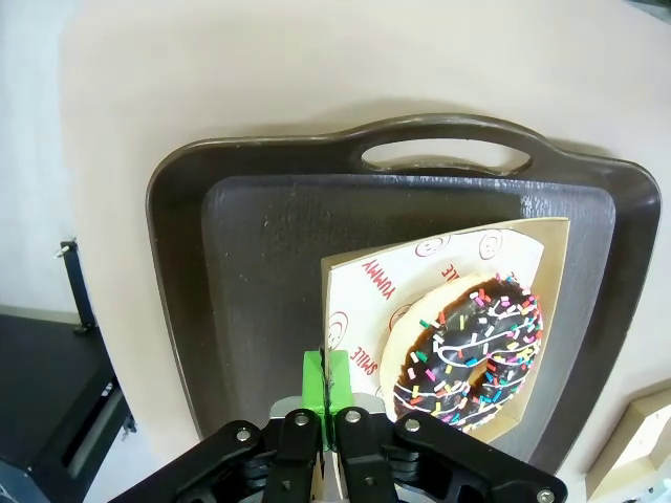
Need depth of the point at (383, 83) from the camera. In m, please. About 0.171 m.
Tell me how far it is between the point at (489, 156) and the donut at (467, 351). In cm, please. About 9.8 cm.
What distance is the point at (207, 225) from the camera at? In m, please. About 0.193 m.
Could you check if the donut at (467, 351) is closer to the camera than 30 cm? Yes.
